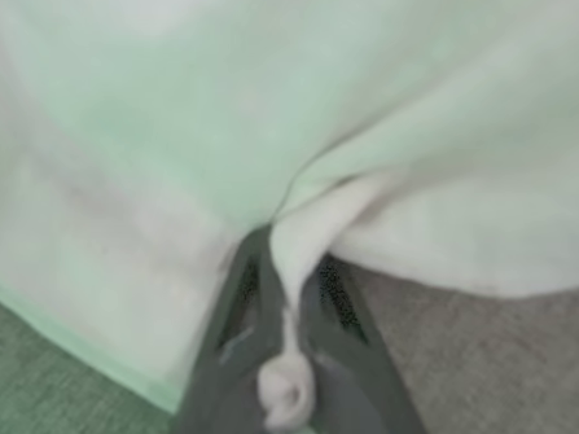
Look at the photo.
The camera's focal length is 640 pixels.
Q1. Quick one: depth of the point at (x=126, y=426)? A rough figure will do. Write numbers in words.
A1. nine centimetres

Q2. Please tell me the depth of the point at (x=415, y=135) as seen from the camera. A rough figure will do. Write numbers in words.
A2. nine centimetres

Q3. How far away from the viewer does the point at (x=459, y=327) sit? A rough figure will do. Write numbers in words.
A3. nine centimetres

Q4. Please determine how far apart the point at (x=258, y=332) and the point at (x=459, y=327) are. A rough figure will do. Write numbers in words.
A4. three centimetres

